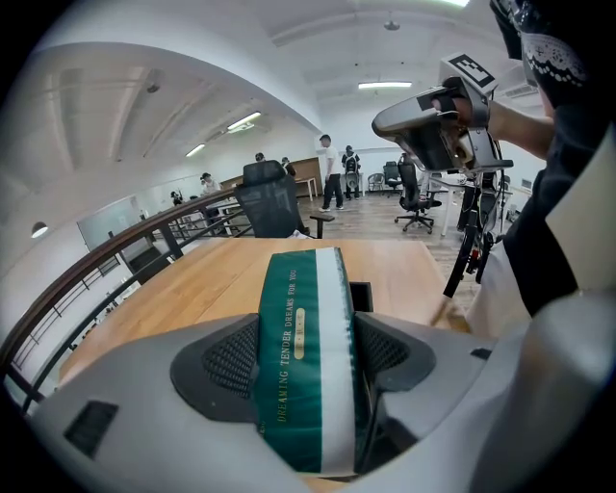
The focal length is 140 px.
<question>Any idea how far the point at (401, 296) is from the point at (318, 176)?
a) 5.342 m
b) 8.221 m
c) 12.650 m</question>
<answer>a)</answer>
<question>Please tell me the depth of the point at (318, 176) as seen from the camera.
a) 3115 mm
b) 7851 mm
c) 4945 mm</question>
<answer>c)</answer>
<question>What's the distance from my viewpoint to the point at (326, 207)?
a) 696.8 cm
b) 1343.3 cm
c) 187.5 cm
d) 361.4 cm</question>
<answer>d)</answer>
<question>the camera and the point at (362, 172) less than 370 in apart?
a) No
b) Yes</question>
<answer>b)</answer>
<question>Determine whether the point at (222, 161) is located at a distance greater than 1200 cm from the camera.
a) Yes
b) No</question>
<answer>b)</answer>
